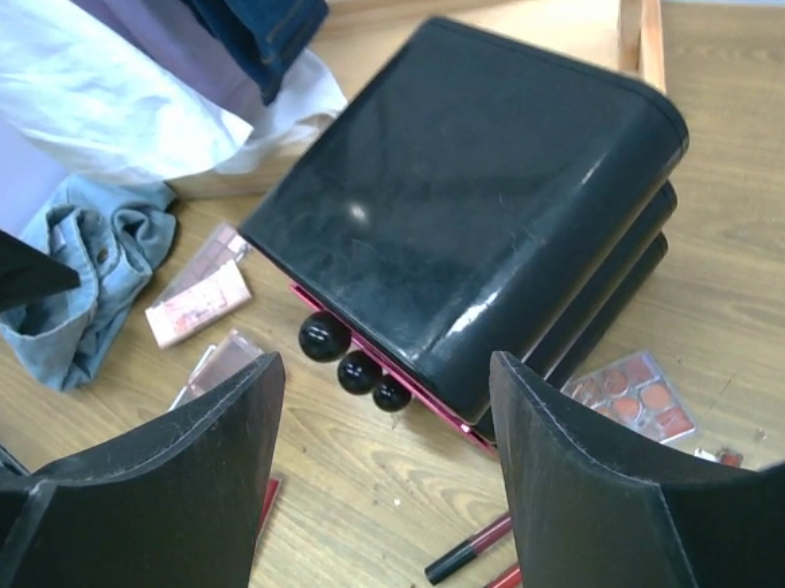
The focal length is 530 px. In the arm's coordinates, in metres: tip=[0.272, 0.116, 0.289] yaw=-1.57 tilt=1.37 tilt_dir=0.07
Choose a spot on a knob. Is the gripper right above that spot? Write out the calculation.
Knob: pixel (323, 335)
Where the gripper would land: (519, 490)
Error right in the picture ≈ -0.079 m
Error up in the picture ≈ 0.066 m
Picture right, in the arm's axes = (cos(yaw), sin(yaw)) = (cos(-1.57), sin(-1.57)) = (0.001, -1.000)
Picture up, in the arm's axes = (-sin(yaw), cos(yaw)) = (1.000, 0.001)
Move = error right · picture right + error up · picture up = -0.079 · (0.001, -1.000) + 0.066 · (1.000, 0.001) = (0.066, 0.079) m
New position = tip + move = (0.272, 0.116) + (0.066, 0.079) = (0.338, 0.195) m
Distance to move = √(0.066² + 0.079²) = 0.103 m
Lined up (within 0.02 m)? 0.103 ≥ 0.02, so no
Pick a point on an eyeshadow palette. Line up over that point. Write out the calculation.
Eyeshadow palette: pixel (632, 392)
Where the gripper would land: (519, 490)
Error right in the picture ≈ 0.088 m
Error up in the picture ≈ 0.061 m
Picture right, in the arm's axes = (cos(yaw), sin(yaw)) = (cos(-1.57), sin(-1.57)) = (0.001, -1.000)
Picture up, in the arm's axes = (-sin(yaw), cos(yaw)) = (1.000, 0.001)
Move = error right · picture right + error up · picture up = 0.088 · (0.001, -1.000) + 0.061 · (1.000, 0.001) = (0.061, -0.088) m
New position = tip + move = (0.272, 0.116) + (0.061, -0.088) = (0.333, 0.028) m
Distance to move = √(0.061² + (-0.088)²) = 0.107 m
Lined up to begin with (within 0.02 m)? 0.107 ≥ 0.02, so no
